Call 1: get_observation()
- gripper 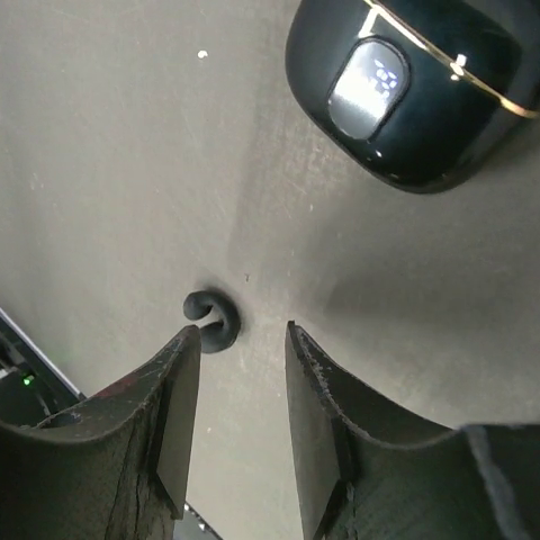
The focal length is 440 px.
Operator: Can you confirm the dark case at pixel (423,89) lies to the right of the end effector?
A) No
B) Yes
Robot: B
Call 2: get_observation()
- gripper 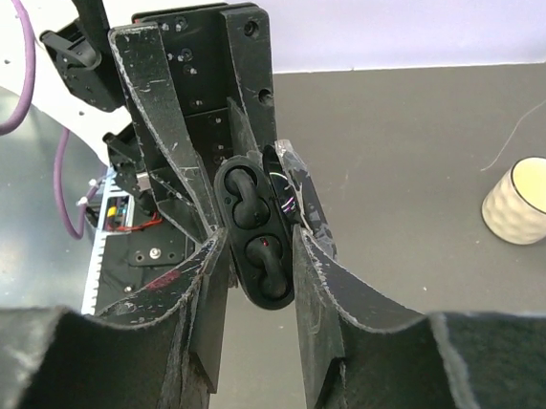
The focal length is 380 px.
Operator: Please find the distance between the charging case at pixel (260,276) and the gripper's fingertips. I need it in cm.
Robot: 1.9cm
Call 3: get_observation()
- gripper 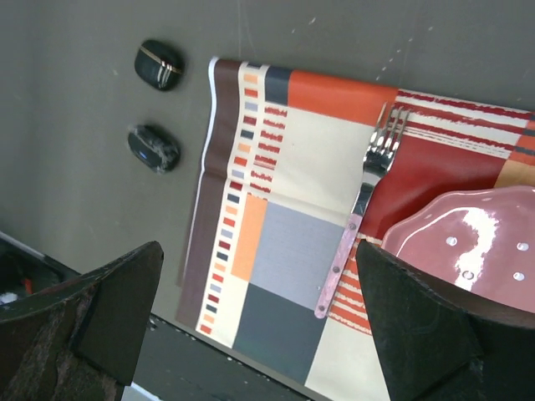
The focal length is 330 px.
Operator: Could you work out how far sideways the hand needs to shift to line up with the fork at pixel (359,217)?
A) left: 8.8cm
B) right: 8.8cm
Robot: B
